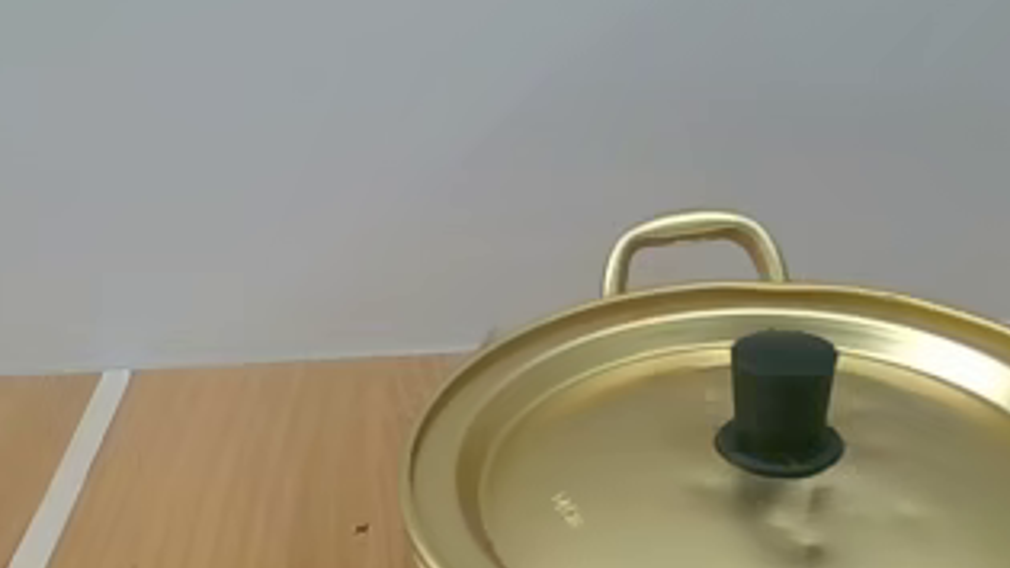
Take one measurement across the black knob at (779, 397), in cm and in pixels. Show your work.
Actual size ≈ 3.2 cm
Edges: (779, 332), (779, 476)
Size in the image = 476 - 332 = 144 px
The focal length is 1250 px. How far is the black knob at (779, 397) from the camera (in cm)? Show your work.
Depth = focal length × actual size / size in the image = 1250 × 3.2 / 144 = 27.8 cm
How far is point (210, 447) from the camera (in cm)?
44.5
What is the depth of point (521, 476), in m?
0.291
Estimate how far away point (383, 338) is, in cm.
49.5
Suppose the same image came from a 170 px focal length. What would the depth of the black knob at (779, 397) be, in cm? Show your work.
Depth = focal length × actual size / size in the image = 170 × 3.2 / 144 = 3.8 cm
